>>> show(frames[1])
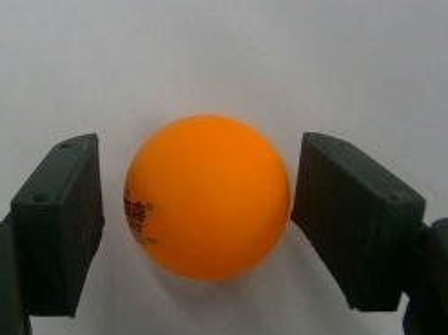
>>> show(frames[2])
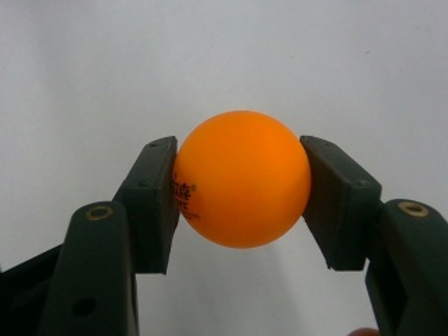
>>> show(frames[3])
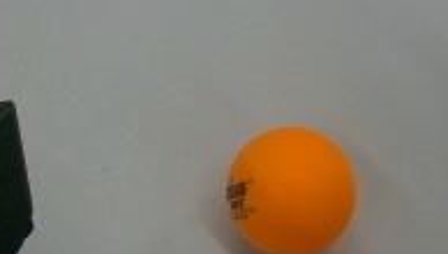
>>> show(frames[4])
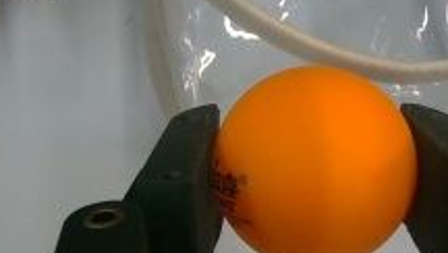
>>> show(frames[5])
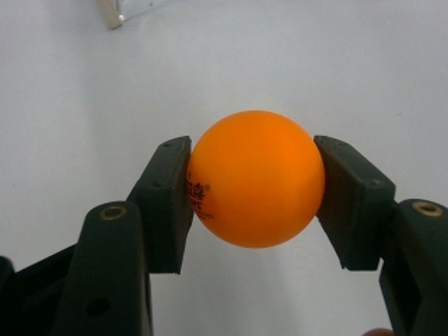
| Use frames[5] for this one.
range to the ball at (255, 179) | 3.3 in |
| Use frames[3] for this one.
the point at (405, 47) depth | 8.0 in |
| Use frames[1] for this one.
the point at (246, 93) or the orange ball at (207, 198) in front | the orange ball at (207, 198) |
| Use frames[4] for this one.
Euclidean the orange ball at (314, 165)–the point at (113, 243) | 1.5 in |
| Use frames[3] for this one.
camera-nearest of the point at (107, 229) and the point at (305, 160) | the point at (305, 160) |
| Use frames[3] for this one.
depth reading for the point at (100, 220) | 7.0 in |
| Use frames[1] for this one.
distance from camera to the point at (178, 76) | 4.8 in |
